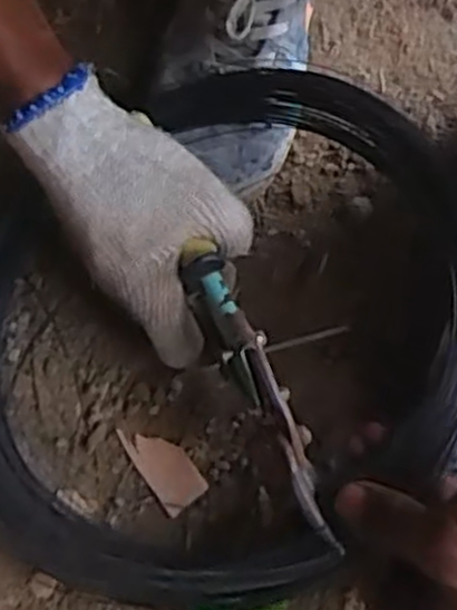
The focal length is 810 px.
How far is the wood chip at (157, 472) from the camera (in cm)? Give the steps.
Endpoints: (118, 428), (179, 514)
Actual size ≈ 6.1 cm
Size in pixels = √((179 − 118)² + (514 − 428)²) = 105 px
Depth = focal length × actual size / size in pixels = 810 × 6.1 / 105 = 47.1 cm
